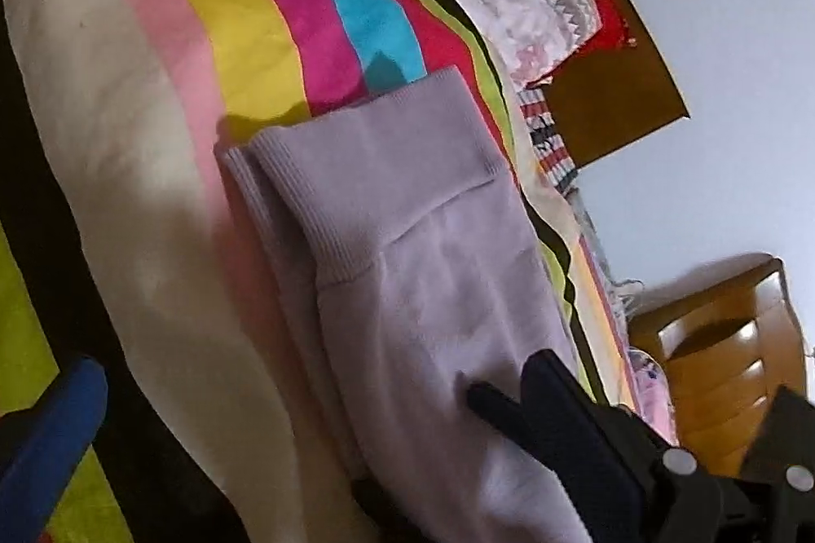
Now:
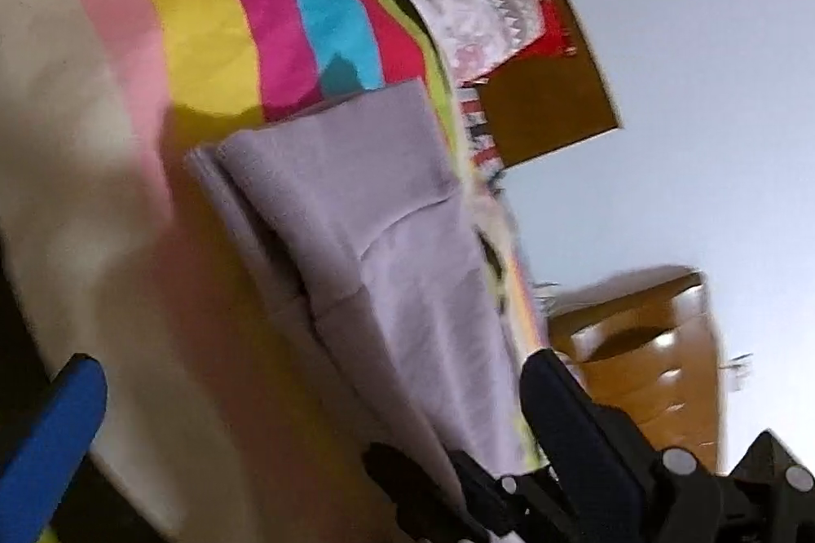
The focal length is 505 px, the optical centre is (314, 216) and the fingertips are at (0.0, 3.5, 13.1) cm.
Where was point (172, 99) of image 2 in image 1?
[222, 103]
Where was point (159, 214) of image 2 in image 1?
[216, 207]
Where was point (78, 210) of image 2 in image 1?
[141, 208]
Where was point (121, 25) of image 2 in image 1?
[171, 41]
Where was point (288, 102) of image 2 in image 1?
[331, 100]
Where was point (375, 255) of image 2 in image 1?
[420, 237]
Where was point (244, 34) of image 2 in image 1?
[286, 41]
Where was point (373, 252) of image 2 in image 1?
[418, 233]
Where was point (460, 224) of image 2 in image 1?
[509, 204]
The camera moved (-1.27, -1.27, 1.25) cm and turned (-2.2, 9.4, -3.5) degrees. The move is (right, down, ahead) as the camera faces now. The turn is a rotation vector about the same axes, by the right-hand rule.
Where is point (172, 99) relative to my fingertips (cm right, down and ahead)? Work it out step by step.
Same point in image 1: (222, 103)
Lens distortion: too large to triangulate
Estimated depth ≈ 16.3 cm
Right of the camera ≈ -4.8 cm
Down from the camera ≈ -4.0 cm
From the fingertips = (right, down, depth) - fingertips = (-4.8, -4.0, 16.3) - (0.0, 3.5, 13.1) = (-4.8, -7.5, 3.2) cm
Is that point where the fingertips would close? no
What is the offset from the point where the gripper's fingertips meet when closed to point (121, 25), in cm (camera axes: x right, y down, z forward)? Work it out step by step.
Same point in image 1: (171, 41)
Lens distortion: too large to triangulate
Estimated depth ≈ 15.3 cm
Right of the camera ≈ -6.6 cm
Down from the camera ≈ -6.5 cm
From the fingertips = (right, down, depth) - fingertips = (-6.6, -6.5, 15.3) - (0.0, 3.5, 13.1) = (-6.6, -10.0, 2.2) cm
Is that point where the fingertips would close? no
